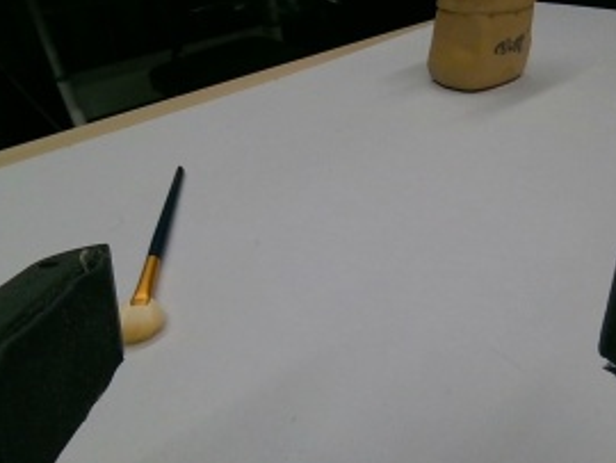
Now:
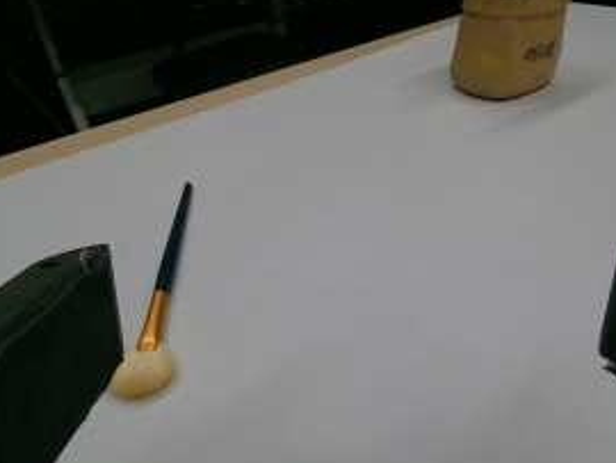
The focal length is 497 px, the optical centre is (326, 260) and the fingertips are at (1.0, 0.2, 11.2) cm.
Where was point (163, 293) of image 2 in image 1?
[155, 258]
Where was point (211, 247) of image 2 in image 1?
[200, 222]
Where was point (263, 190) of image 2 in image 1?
[250, 173]
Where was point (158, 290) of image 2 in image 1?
[151, 255]
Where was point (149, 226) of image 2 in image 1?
[143, 207]
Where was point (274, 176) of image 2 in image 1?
[261, 161]
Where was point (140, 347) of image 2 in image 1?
[133, 302]
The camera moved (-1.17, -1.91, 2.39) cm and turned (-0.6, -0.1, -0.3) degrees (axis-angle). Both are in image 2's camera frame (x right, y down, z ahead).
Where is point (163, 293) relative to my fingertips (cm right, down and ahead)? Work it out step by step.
Match in image 1: (155, 258)
Lens distortion: small
With the camera's turn undone = (155, 258) rotated by (0.6, 0.1, 0.3) degrees = (156, 252)
Shift in y = 252 - 293 = -41 px
Pixels from centre = 252 - 260 = -8 px
Depth = (focal length × move down - pixels from centre × move ahead) / shift = (497 × (-1.91) - (-8) × 2.39) / (-41) = (-949.27 - (-19.12)) / (-41) = -930.15 / (-41) = 22.7 cm
Right of the camera = (x - centre x) × depth / focal length = (163 - 326) × 22.7 / 497 = -7.4 cm
Down from the camera = (y - centre y) × depth / focal length = (293 - 260) × 22.7 / 497 = 1.5 cm
From the fingertips = (right, down, depth) - fingertips = (-7.4, 1.5, 22.7) - (1.0, 0.2, 11.2) = (-8.4, 1.3, 11.5) cm
Would the fingertips close on that exact spot? no
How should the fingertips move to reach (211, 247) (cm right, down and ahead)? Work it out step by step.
Match in image 1: (200, 222)
Lens distortion: small
With the camera's turn undone = (200, 222) rotated by (0.6, 0.1, 0.3) degrees = (201, 216)
Shift in y = 216 - 247 = -31 px
Pixels from centre = 216 - 260 = -44 px
Depth = (focal length × move down - pixels from centre × move ahead) / shift = (497 × (-1.91) - (-44) × 2.39) / (-31) = (-949.27 - (-105.16)) / (-31) = -844.11 / (-31) = 27.2 cm
Right of the camera = (x - centre x) × depth / focal length = (211 - 326) × 27.2 / 497 = -6.3 cm
Down from the camera = (y - centre y) × depth / focal length = (247 - 260) × 27.2 / 497 = -0.7 cm
From the fingertips = (right, down, depth) - fingertips = (-6.3, -0.7, 27.2) - (1.0, 0.2, 11.2) = (-7.3, -0.9, 16.0) cm
Would the fingertips close on that exact spot? no
